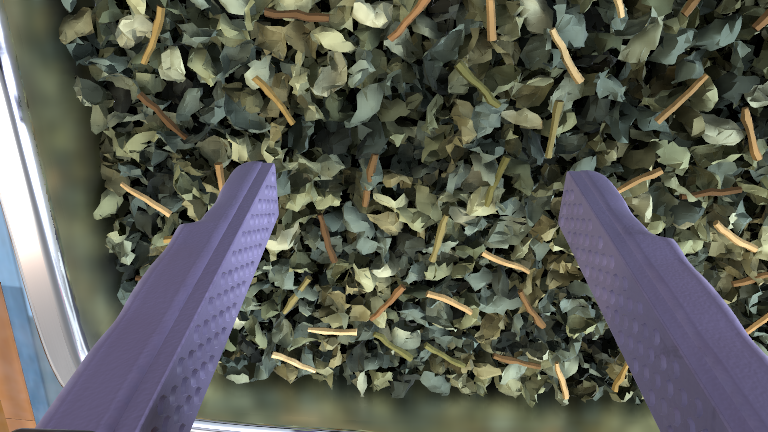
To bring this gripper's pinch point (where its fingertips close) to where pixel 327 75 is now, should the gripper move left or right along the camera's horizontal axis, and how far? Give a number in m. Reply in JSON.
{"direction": "left", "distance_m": 0.027}

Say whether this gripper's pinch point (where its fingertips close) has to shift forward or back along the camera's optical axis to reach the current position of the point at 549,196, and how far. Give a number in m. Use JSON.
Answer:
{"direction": "forward", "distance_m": 0.019}

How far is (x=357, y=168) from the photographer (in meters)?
0.19

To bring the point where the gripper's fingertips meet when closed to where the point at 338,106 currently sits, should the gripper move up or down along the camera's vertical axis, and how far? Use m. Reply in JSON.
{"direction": "up", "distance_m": 0.026}

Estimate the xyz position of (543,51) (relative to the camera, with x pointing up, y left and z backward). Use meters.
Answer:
(0.048, -0.046, -0.171)

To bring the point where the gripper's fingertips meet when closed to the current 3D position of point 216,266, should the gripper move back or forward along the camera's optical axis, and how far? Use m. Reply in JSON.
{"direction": "back", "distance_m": 0.052}

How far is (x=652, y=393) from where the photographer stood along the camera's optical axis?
0.345 feet

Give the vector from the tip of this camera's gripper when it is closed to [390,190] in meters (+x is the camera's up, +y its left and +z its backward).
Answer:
(0.002, 0.008, -0.029)

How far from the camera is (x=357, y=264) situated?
0.682ft

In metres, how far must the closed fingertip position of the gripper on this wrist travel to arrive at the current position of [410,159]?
0.03

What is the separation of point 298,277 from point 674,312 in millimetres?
136

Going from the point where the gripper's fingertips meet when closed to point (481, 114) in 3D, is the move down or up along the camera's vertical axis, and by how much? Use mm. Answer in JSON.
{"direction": "up", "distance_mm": 24}

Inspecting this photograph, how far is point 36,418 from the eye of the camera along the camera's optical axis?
93.1 centimetres

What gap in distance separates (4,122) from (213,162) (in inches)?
2.26

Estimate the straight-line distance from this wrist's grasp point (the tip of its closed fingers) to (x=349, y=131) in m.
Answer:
0.03

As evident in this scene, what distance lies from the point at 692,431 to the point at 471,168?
111 mm

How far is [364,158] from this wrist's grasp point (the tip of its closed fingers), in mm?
25

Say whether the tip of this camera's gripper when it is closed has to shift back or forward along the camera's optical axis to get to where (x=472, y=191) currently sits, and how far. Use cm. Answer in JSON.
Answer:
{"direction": "forward", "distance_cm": 2.2}

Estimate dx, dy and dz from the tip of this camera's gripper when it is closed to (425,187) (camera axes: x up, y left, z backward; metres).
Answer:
(0.003, -0.003, -0.022)

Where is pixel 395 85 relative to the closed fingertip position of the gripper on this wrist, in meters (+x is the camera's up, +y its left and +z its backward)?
(0.032, 0.007, -0.006)
